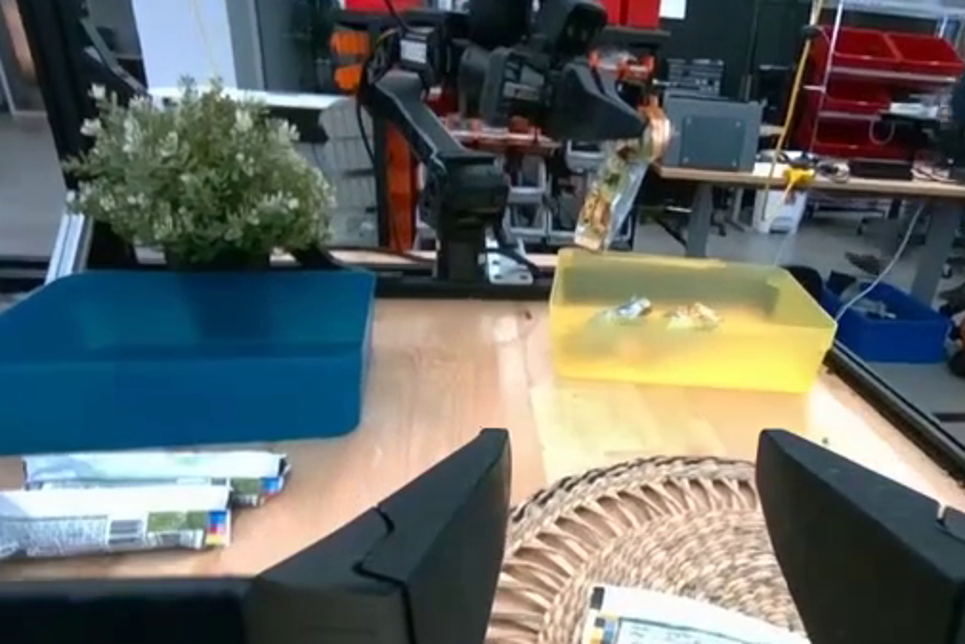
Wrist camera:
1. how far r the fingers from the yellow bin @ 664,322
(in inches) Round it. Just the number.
17
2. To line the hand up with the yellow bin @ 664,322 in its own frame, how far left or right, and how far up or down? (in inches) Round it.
right 2, down 4
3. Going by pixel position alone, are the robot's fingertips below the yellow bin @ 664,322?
yes
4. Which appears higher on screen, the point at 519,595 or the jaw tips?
the jaw tips
